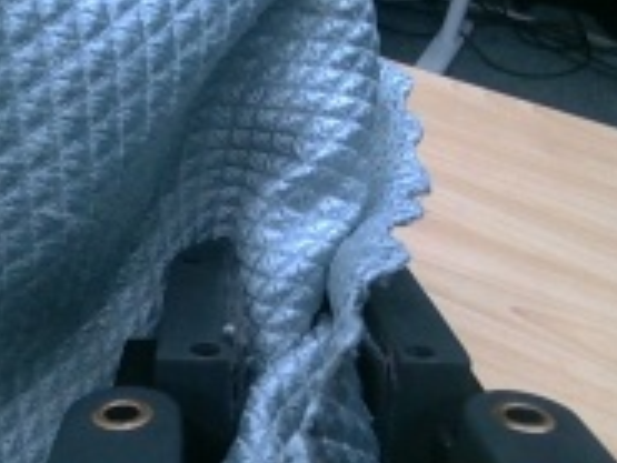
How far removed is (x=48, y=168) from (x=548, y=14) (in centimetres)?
209.4

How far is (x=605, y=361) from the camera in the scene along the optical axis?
0.30 metres

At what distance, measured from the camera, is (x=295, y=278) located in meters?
0.09

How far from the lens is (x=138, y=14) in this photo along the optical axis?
7.8 cm

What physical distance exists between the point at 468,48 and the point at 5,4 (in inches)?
73.37

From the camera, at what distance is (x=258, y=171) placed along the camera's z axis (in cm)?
9.4

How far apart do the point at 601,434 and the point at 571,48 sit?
181.4cm

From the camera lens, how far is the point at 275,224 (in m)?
0.09

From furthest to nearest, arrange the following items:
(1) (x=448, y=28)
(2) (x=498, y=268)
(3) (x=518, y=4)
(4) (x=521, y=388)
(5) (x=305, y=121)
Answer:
(3) (x=518, y=4) → (1) (x=448, y=28) → (2) (x=498, y=268) → (4) (x=521, y=388) → (5) (x=305, y=121)

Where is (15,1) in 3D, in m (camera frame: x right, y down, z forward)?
(-0.030, -0.024, 0.073)

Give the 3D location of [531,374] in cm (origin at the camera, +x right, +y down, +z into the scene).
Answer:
(8.7, 5.7, 29.3)

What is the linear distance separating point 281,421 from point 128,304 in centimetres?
3.0

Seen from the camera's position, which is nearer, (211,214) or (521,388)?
(211,214)

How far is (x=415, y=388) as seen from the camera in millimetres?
79

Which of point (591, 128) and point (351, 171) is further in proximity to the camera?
point (591, 128)

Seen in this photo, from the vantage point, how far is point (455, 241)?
345mm

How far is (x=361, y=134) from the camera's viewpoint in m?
0.09

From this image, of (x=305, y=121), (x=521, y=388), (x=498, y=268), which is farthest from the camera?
(x=498, y=268)

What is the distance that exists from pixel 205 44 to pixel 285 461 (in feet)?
0.15

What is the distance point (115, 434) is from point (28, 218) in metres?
0.03

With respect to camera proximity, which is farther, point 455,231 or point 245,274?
point 455,231

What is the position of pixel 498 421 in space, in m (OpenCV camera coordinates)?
(0.019, 0.019, 0.073)

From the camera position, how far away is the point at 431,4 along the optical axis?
1.93 m
